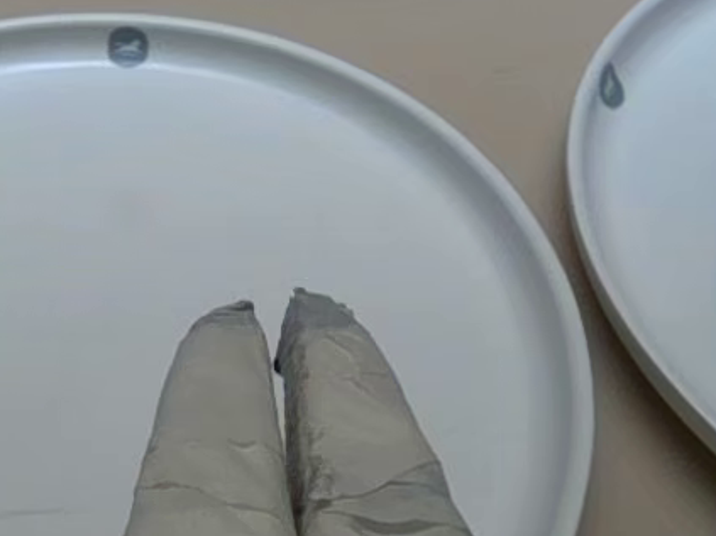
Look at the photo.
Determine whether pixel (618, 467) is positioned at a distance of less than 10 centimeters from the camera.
No.
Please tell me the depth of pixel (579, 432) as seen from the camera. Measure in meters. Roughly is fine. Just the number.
0.23
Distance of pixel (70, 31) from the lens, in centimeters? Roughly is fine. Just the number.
32
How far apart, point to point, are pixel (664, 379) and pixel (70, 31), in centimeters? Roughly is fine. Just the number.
19
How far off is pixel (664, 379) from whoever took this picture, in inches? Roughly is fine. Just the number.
9
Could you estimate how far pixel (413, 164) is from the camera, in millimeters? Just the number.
288
